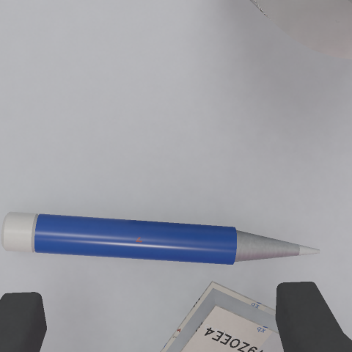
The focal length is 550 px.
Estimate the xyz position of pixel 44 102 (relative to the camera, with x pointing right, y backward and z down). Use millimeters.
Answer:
(-40, -170, -23)

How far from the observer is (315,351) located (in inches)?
4.47

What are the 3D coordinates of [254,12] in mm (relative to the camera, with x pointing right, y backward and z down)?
(23, -160, -47)

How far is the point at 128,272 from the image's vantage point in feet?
0.65

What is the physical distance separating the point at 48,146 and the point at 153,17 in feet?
0.17

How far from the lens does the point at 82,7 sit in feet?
0.52

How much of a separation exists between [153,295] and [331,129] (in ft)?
0.28

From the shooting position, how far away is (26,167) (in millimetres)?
179

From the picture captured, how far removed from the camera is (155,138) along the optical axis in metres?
0.18

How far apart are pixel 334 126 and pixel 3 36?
0.10 m

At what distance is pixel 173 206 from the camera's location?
18.7cm

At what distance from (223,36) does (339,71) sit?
38 mm

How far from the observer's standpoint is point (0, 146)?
0.577 ft

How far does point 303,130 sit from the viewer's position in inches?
6.95
